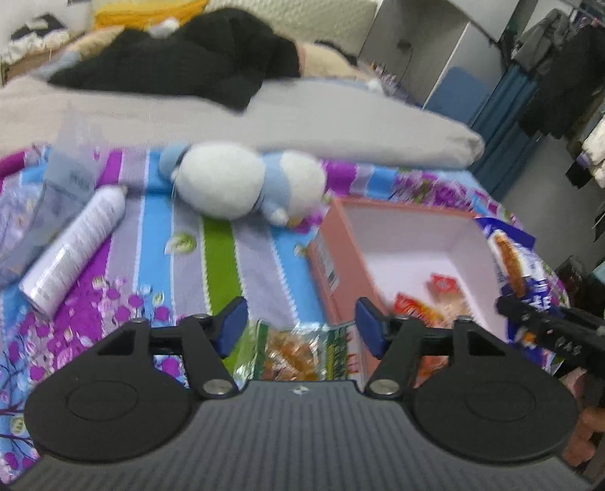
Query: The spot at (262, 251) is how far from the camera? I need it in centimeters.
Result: about 41.8 centimeters
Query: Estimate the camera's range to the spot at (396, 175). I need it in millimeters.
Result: about 592 millimeters
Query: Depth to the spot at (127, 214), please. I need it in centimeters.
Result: about 37.4 centimeters
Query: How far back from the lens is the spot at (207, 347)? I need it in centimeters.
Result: about 7.8 centimeters
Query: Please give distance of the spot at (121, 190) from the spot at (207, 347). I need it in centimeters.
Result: about 38.8 centimeters
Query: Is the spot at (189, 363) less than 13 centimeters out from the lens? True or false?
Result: true
